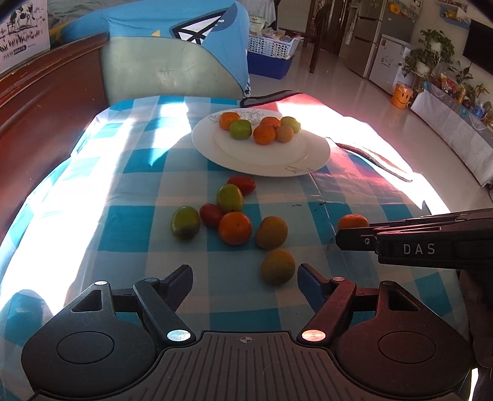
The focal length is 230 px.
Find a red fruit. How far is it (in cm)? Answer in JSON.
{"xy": [211, 215], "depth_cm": 21.7}
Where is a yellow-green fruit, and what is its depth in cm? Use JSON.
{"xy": [278, 267], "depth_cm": 18.3}
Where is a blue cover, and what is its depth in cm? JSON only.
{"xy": [218, 25], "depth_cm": 33.3}
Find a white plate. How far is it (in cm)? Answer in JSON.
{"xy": [307, 153], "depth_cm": 31.8}
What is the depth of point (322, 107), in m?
0.406
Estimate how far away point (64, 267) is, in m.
0.171
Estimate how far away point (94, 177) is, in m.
0.259
